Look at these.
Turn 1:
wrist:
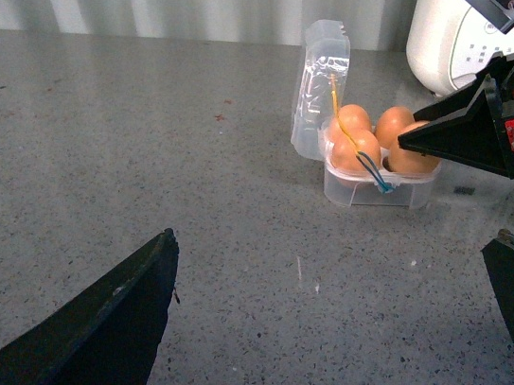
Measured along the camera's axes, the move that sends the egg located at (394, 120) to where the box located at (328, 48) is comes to 6.7cm to the left, 4.0cm up and 8.5cm back.
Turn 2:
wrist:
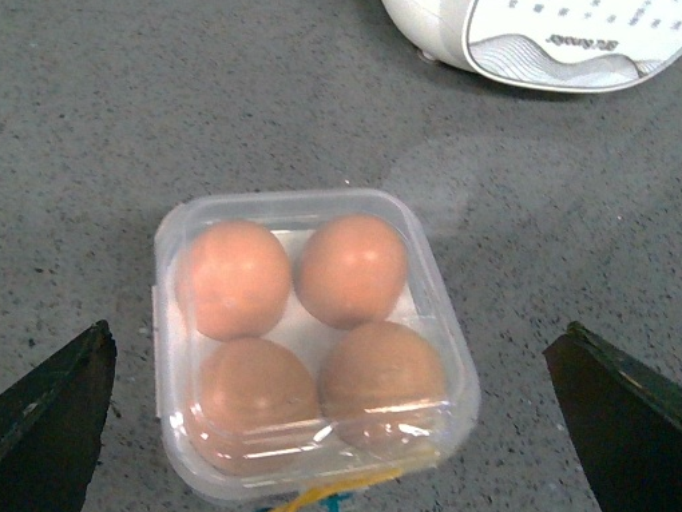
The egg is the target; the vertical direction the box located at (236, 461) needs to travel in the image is up.
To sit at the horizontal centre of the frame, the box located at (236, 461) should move right.
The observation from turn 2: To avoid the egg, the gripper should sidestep right.
